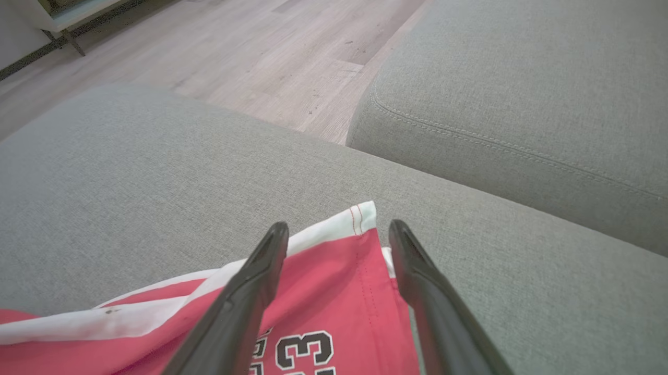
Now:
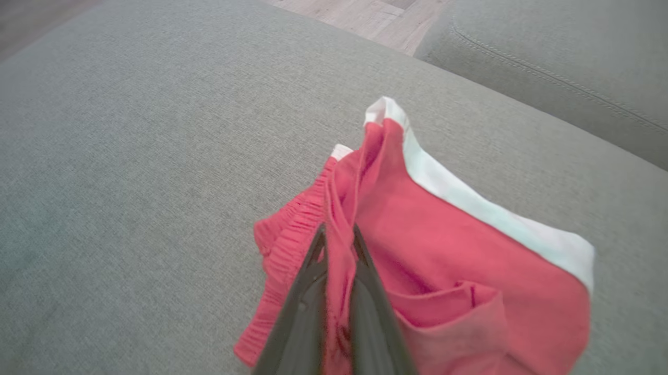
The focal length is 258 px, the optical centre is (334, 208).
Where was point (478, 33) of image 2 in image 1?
[397, 102]
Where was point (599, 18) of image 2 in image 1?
[527, 66]
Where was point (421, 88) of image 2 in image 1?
[310, 189]
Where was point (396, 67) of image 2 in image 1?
[289, 166]
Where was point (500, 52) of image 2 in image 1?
[422, 119]
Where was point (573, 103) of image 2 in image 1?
[509, 164]
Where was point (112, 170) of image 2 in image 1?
out of view
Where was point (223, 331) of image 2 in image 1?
out of view
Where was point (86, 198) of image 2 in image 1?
out of view
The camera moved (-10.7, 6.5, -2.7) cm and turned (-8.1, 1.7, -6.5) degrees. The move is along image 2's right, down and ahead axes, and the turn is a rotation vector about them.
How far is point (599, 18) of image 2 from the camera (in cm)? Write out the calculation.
Same point in image 1: (527, 66)
Lens distortion: too large to triangulate
Depth ≈ 32.2 cm
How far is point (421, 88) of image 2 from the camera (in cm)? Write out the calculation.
Same point in image 1: (310, 189)
Lens distortion: small
Corrected for the turn = (310, 189) rotated by (8.1, -1.7, 6.5) degrees = (306, 149)
Shift in x = 306 − 421 = -115 px
Pixels from centre = 306 − 334 = -28 px
Depth = (focal length × move right − pixels from centre × move ahead) / shift = (258 × (-10.7) − (-28) × (-2.7)) / (-115) = (-2760.6 − 75.6) / (-115) = -2836.2 / (-115) = 24.7 cm
